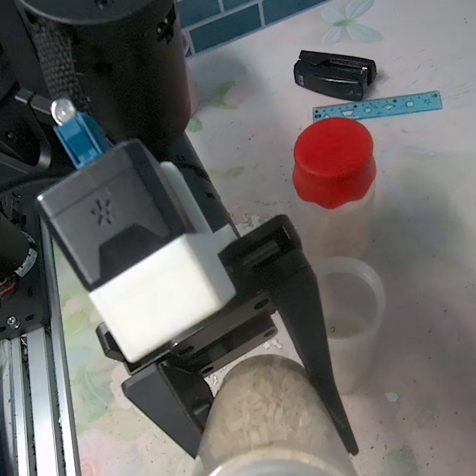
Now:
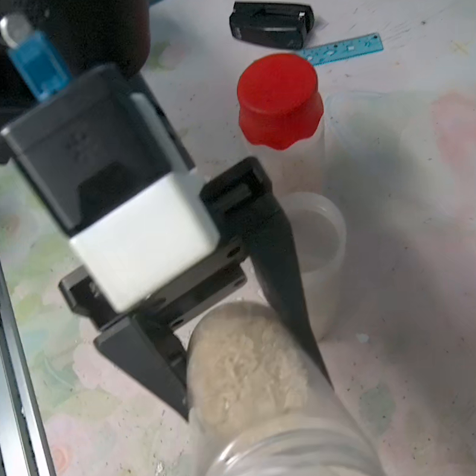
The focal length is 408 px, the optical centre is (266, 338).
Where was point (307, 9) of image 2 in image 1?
[371, 63]
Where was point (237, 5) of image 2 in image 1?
[303, 54]
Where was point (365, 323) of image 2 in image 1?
[395, 382]
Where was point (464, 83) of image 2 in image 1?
out of view
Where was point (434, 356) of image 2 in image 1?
[462, 427]
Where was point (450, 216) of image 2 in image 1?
out of view
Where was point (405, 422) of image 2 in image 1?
out of view
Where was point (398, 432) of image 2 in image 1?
out of view
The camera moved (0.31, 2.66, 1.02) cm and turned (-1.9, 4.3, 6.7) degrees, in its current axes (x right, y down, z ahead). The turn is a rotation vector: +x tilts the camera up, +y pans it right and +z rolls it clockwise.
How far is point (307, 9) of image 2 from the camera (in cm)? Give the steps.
Same point in image 1: (371, 63)
Lens distortion: small, but non-square pixels can throw off triangulation
Depth: about 51.2 cm
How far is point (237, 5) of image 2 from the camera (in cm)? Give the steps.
Same point in image 1: (303, 54)
Lens distortion: small, but non-square pixels can throw off triangulation
Depth: about 53.2 cm
